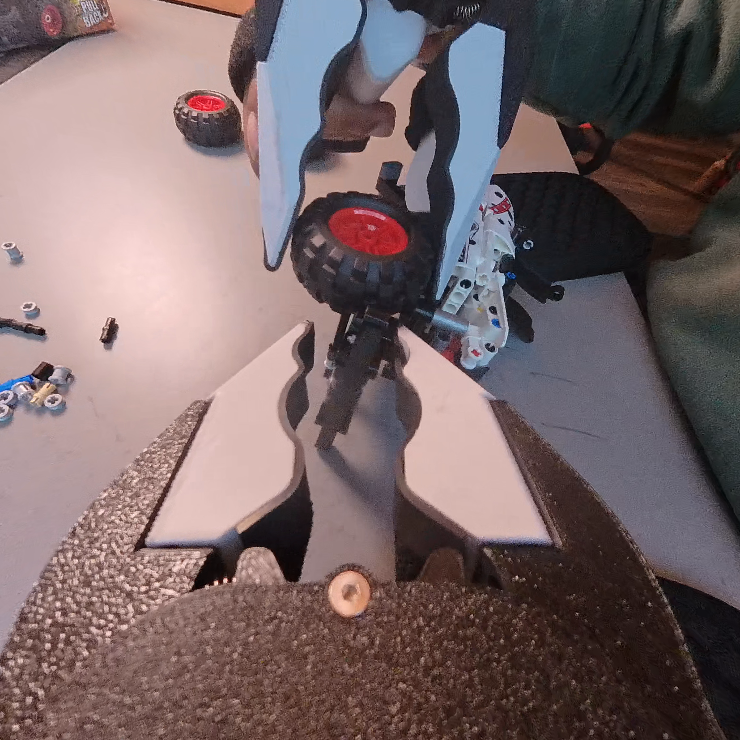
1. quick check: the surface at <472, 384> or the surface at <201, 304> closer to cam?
the surface at <472, 384>
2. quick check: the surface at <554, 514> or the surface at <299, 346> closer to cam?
the surface at <554, 514>
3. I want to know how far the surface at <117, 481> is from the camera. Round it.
7 cm
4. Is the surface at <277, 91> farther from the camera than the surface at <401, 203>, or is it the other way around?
the surface at <401, 203>
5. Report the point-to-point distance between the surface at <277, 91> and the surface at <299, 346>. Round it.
8 cm
